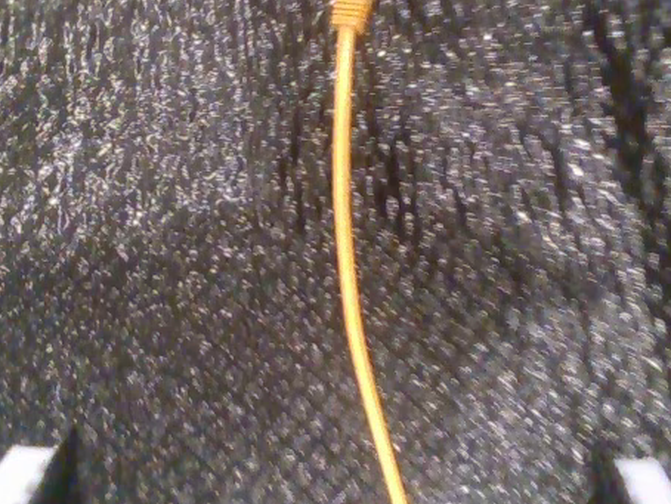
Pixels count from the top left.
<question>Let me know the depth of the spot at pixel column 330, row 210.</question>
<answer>34.5 cm</answer>
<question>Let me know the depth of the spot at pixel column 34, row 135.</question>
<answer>34.5 cm</answer>
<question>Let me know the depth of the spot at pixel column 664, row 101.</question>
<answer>34.1 cm</answer>
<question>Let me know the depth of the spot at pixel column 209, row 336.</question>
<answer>34.7 cm</answer>
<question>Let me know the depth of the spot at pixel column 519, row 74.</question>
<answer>34.1 cm</answer>
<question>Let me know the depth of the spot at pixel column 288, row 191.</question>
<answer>34.5 cm</answer>
